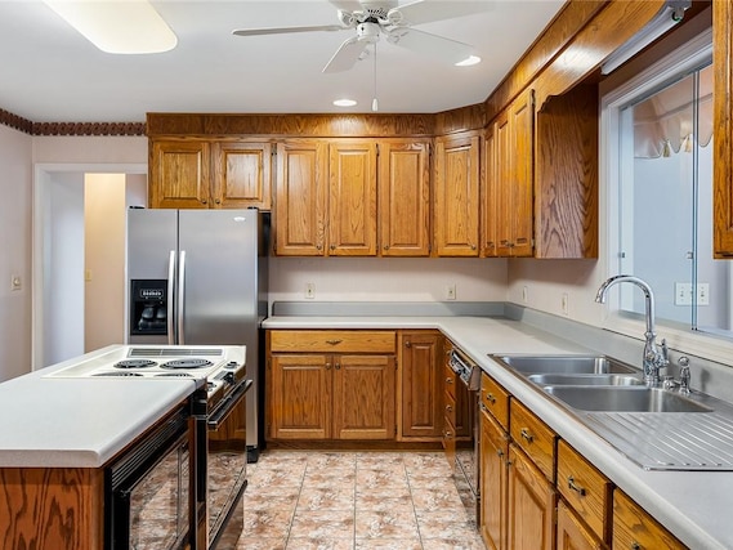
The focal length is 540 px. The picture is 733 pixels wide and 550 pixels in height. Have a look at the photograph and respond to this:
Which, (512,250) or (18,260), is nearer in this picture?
(512,250)

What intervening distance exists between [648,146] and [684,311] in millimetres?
748

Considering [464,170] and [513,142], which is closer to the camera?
[513,142]

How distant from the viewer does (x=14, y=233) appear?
4130mm

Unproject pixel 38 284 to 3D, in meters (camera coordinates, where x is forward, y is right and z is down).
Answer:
(4.32, -2.63, 0.07)

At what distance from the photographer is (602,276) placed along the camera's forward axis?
8.35ft

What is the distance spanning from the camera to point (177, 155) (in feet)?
13.0

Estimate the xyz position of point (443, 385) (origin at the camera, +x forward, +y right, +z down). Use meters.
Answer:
(3.65, 0.53, 0.75)

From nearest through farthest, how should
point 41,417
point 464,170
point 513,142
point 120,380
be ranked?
point 41,417
point 120,380
point 513,142
point 464,170

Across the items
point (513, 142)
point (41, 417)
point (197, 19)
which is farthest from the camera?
point (513, 142)

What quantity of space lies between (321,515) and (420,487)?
0.66 meters

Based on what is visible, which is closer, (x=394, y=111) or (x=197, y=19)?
(x=197, y=19)

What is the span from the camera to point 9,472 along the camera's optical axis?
118 cm

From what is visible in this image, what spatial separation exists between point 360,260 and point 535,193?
1.86 metres

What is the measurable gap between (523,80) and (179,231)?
2328 mm

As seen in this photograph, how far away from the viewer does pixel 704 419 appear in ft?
4.82

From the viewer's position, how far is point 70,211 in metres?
4.88

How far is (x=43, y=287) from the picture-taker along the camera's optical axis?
14.3 feet

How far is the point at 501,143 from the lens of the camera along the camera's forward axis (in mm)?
3313

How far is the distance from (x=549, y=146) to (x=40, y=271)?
3.94 meters

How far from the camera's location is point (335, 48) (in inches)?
107

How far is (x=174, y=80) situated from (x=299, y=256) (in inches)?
58.5

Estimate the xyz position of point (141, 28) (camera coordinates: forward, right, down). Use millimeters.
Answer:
(2281, -954, -1041)
